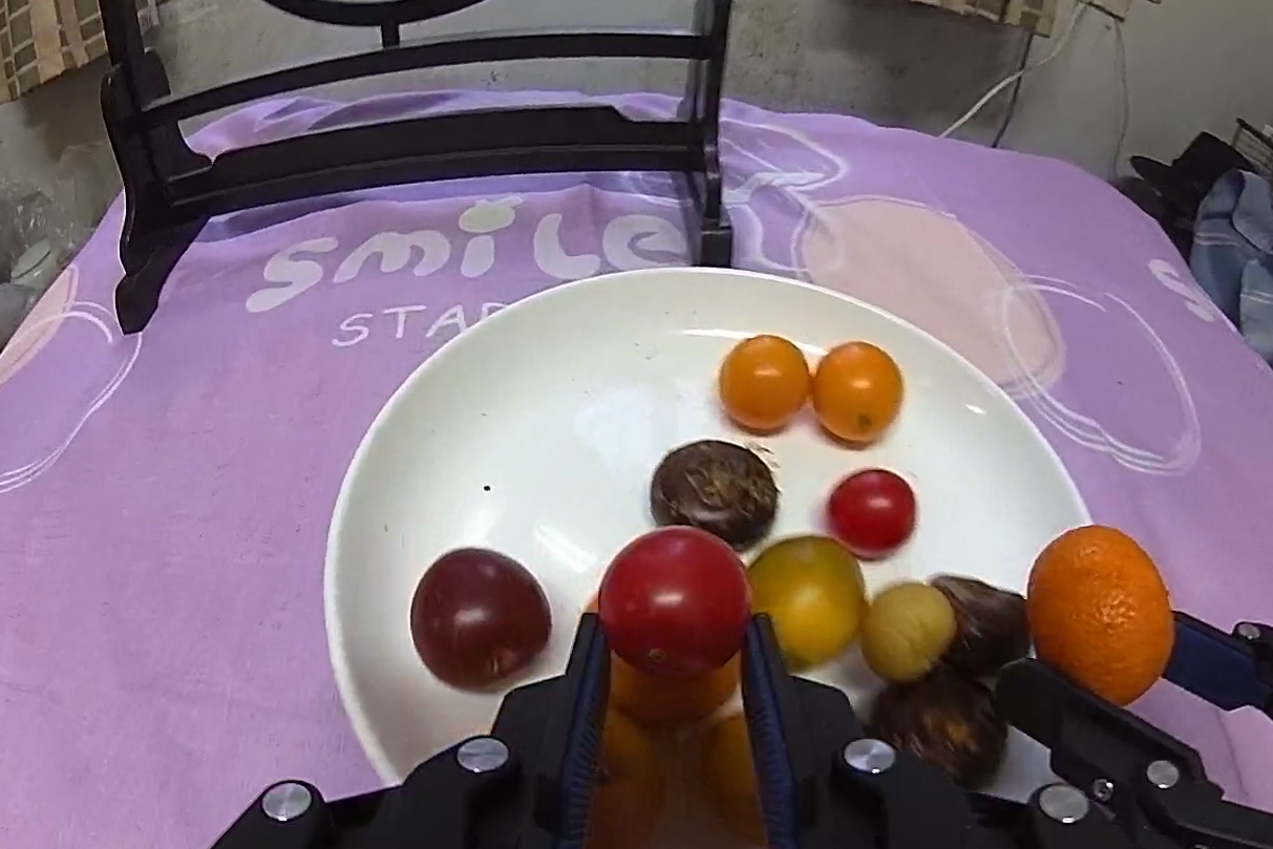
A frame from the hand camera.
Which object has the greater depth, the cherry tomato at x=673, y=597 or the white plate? the white plate
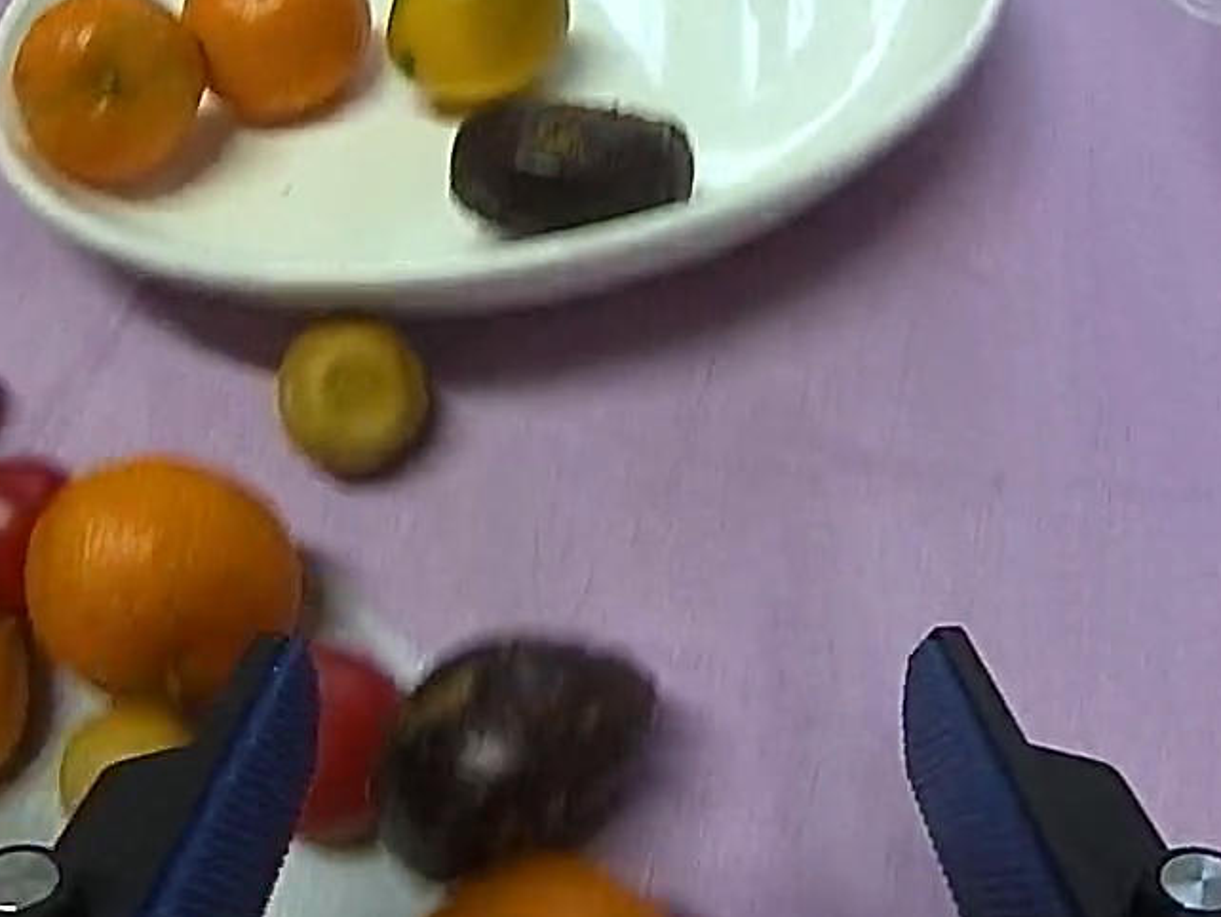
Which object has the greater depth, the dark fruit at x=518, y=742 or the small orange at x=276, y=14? the small orange
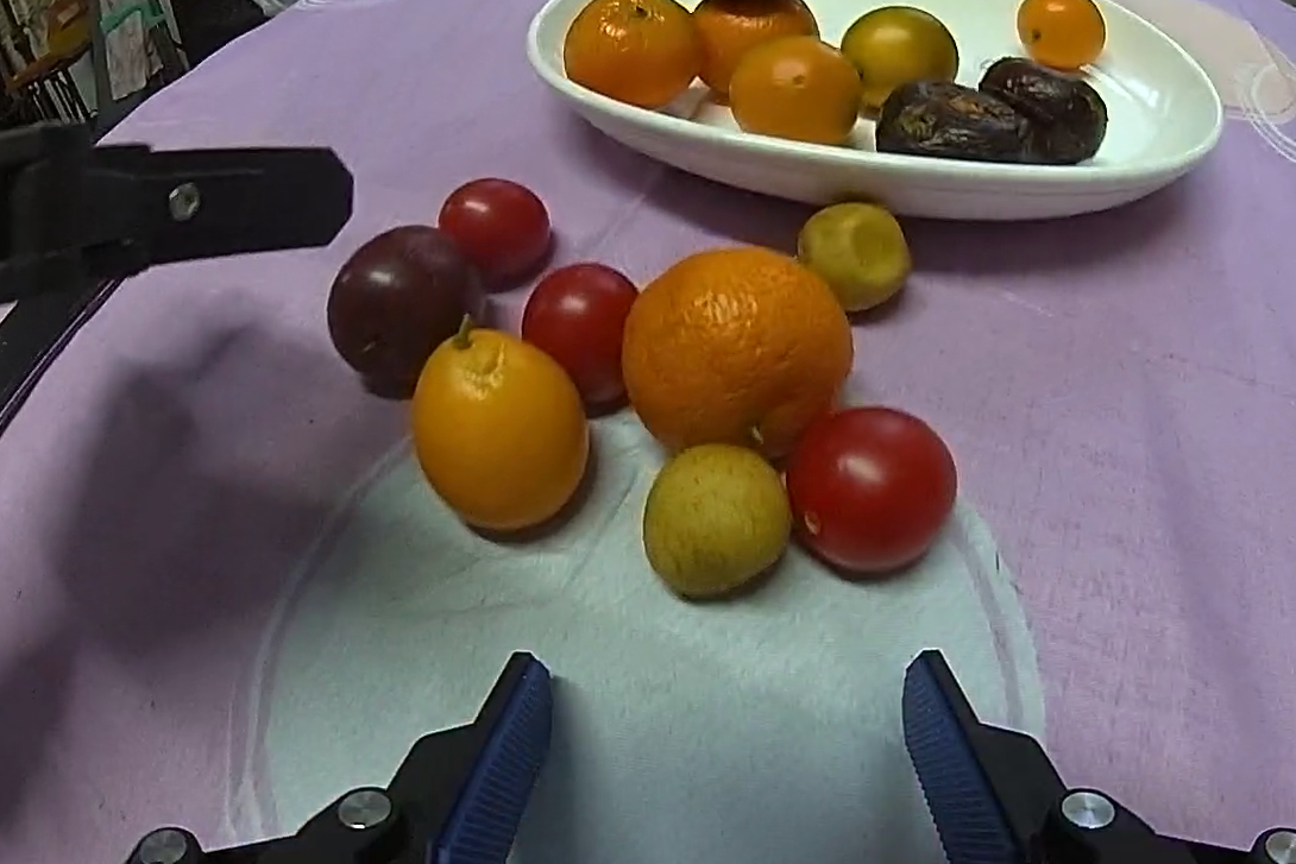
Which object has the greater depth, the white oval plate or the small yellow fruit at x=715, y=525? the white oval plate
